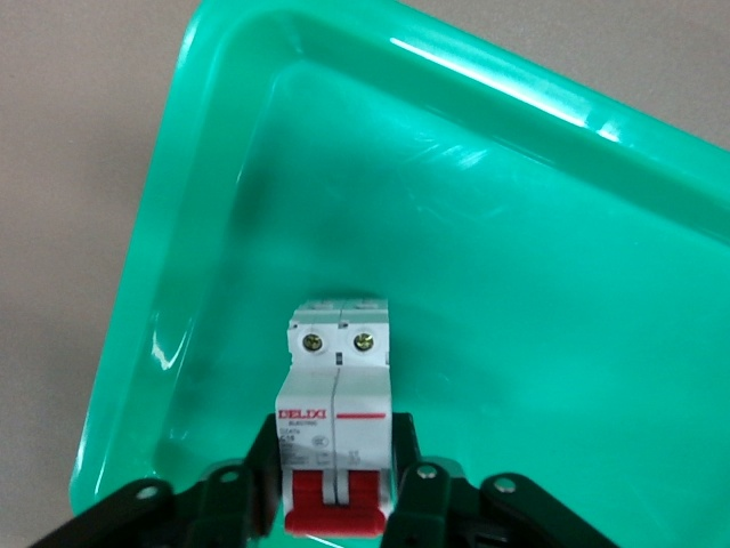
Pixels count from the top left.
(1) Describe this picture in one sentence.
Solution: A black two-fingered gripper holds a white circuit breaker with a red switch over a shiny green plastic tray on a greyish-brown surface.
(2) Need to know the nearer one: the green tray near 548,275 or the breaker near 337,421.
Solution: breaker
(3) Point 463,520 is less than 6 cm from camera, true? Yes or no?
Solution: No
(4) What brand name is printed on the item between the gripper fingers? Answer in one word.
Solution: DELIXI
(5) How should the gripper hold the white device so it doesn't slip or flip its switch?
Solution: Grip its flat sides firmly, avoiding the lever.
